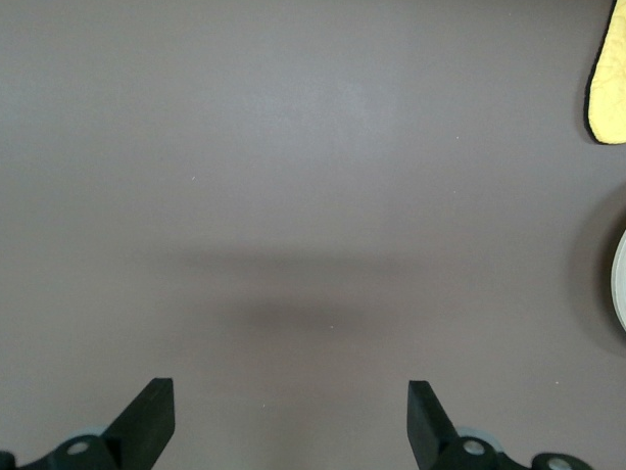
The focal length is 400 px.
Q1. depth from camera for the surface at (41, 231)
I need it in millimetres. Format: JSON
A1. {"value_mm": 559}

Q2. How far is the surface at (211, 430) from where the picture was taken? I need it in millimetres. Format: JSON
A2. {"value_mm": 608}

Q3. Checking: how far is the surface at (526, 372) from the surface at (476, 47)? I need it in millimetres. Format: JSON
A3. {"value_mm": 482}

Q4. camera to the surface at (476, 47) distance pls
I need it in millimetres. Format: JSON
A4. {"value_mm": 526}

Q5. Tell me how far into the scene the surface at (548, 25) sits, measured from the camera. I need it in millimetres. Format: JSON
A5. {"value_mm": 523}

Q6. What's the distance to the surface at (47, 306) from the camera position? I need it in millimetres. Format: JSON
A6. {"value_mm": 576}

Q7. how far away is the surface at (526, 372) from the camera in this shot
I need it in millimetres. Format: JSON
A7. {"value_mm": 601}

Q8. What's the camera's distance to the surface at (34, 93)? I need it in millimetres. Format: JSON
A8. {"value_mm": 530}

